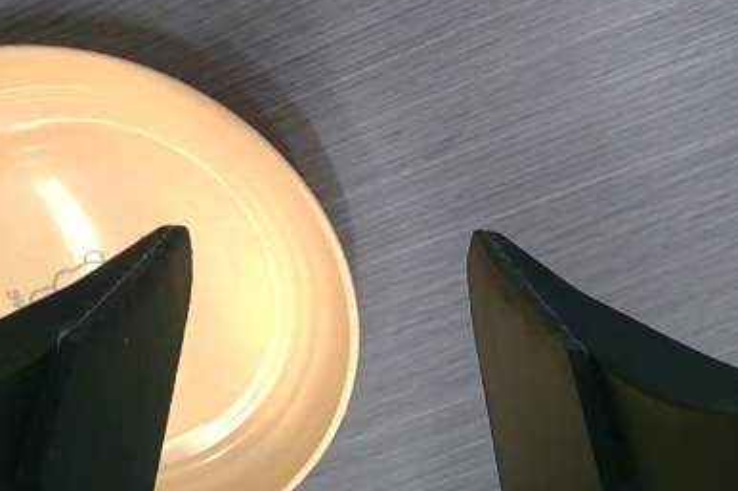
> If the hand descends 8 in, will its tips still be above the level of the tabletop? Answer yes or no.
no
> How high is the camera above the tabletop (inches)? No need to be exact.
10 in
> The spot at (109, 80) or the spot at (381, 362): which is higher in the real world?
the spot at (109, 80)
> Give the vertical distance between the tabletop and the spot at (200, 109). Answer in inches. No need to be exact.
1 in
